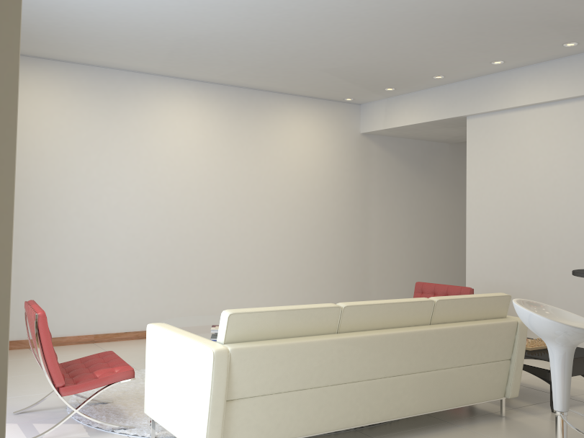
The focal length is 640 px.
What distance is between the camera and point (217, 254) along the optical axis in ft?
26.7

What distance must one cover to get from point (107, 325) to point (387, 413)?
422 cm

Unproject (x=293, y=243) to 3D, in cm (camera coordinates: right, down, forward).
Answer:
(2, 34, 879)

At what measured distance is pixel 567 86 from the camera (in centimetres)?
666

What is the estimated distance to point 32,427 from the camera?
169 inches

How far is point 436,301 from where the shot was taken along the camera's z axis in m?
4.32

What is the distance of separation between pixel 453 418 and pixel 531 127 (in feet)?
12.2

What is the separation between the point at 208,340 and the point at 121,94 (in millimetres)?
4682

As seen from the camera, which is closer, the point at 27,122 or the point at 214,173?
the point at 27,122

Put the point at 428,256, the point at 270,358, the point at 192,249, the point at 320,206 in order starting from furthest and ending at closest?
the point at 428,256
the point at 320,206
the point at 192,249
the point at 270,358

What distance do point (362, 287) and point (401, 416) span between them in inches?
207

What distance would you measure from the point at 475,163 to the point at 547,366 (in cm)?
247

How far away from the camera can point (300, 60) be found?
6.92 m

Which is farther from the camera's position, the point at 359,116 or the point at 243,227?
the point at 359,116

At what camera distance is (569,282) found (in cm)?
673

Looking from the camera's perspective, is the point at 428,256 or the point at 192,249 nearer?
the point at 192,249

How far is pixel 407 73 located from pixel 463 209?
12.6 feet

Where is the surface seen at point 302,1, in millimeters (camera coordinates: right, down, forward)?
(81, -1753, 5068)

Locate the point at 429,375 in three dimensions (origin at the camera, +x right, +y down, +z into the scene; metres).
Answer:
(0.91, 1.04, 4.30)

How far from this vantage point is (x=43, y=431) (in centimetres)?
422

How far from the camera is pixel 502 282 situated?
7426 millimetres

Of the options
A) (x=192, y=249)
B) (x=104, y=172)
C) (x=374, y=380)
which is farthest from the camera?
(x=192, y=249)

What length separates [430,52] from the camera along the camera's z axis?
6.55 m
